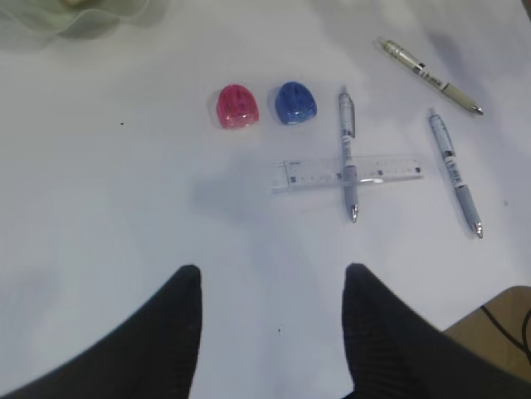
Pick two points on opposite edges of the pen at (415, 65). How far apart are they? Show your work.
Real size: about 14.9 cm
Endpoints: (378, 38), (482, 114)
Apparent size = sqrt((482 - 378)^2 + (114 - 38)^2) = 129 px
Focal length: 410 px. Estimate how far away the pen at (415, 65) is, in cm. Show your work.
Depth = focal length * real size / apparent size = 410 * 14.9 / 129 = 47.4 cm
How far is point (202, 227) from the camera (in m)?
0.35
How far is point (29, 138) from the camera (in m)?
0.34
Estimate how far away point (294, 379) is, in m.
0.33
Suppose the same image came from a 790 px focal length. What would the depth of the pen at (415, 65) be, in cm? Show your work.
Depth = focal length * real size / apparent size = 790 * 14.9 / 129 = 91.2 cm
